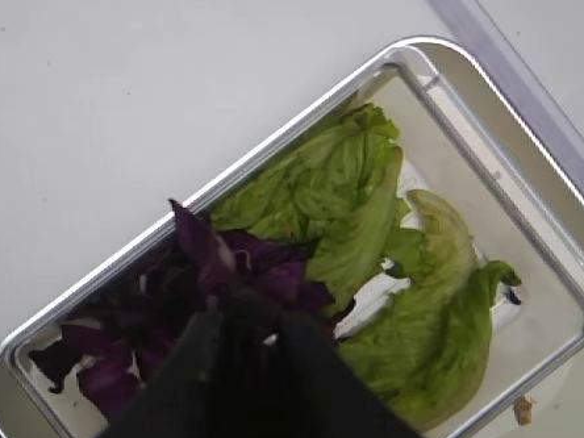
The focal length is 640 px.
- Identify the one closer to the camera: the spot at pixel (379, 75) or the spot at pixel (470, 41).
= spot at pixel (379, 75)
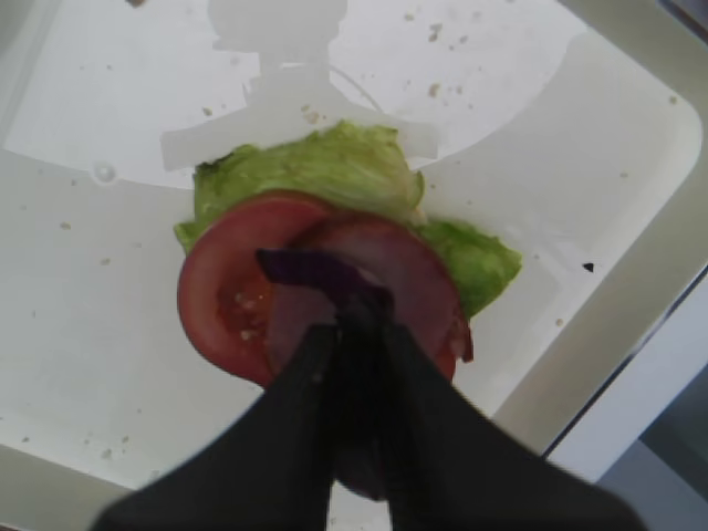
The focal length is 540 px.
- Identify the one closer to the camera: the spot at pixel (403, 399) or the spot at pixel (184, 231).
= spot at pixel (403, 399)
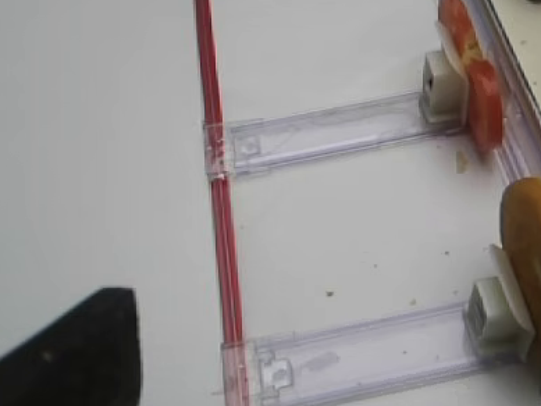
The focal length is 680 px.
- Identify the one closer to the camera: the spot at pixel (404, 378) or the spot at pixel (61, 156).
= spot at pixel (404, 378)
